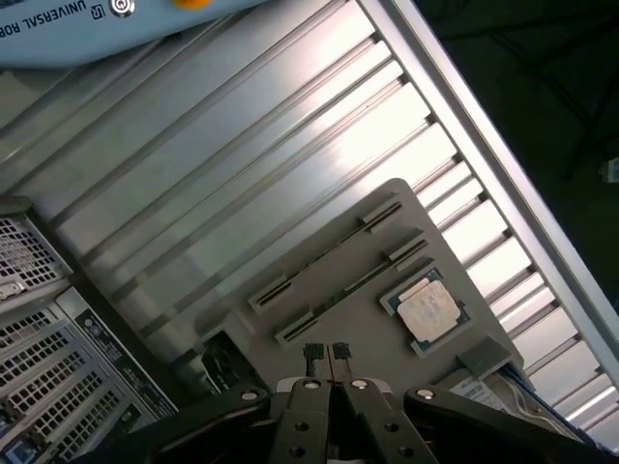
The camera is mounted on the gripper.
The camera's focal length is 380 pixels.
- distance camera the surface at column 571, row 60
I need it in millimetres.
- 1076 mm
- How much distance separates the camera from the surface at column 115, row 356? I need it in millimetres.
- 311 mm
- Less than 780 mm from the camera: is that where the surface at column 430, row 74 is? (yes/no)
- yes
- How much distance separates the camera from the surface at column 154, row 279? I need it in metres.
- 0.322 m
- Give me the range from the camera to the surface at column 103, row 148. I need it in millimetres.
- 308 mm
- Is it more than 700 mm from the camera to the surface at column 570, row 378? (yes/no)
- no
